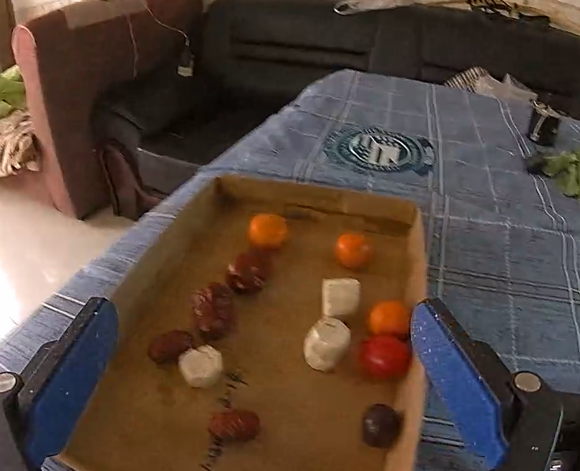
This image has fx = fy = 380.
37 inches: is the spot at pixel x=277, y=24 farther than that from the camera? Write 1 for yes and 0 for no.
1
How far away from the viewer does the spot at pixel x=294, y=440 sit? Reply in plain English.
That's 8.1 inches.
Judging by depth only, is the spot at pixel x=435, y=341 nearer to the viewer than the spot at pixel x=510, y=51? Write 1 for yes and 0 for no.
1
Which is the more distant of the spot at pixel x=371, y=387 and the spot at pixel x=523, y=13? Reply in plain English.
The spot at pixel x=523, y=13 is more distant.
For this image, determine the depth of the spot at pixel x=78, y=375. Reply in plain English.
About 3.3 inches.
Could you work out the distance between the spot at pixel x=510, y=51 and the spot at pixel x=277, y=24? Reply in plain English.
Approximately 37.3 inches.
So how far is the spot at pixel x=371, y=387 from the spot at pixel x=78, y=375? Reply in plain English.
Around 7.8 inches, point to point.
